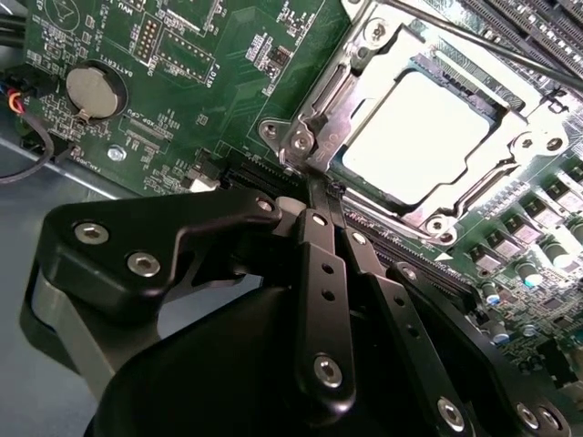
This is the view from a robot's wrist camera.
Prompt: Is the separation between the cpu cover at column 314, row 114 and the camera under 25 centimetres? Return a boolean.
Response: True

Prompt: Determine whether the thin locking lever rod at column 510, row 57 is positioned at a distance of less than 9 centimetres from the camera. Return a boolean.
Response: False

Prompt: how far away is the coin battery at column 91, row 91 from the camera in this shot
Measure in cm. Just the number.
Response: 13.7

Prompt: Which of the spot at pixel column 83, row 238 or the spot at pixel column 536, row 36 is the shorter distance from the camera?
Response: spot at pixel column 83, row 238

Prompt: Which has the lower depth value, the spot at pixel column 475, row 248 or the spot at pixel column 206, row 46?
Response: spot at pixel column 206, row 46

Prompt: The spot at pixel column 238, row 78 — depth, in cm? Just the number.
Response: 13.5

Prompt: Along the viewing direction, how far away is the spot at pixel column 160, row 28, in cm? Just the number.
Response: 12.7

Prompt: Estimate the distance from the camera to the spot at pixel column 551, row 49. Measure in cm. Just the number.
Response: 11.6

